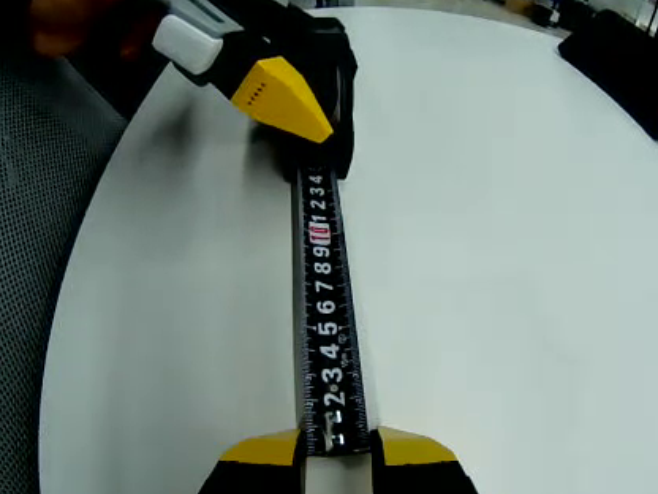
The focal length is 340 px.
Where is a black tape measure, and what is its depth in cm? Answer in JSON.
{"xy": [334, 418], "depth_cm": 11.5}
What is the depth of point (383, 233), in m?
0.17
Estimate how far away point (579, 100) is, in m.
0.27
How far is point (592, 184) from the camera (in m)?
0.20
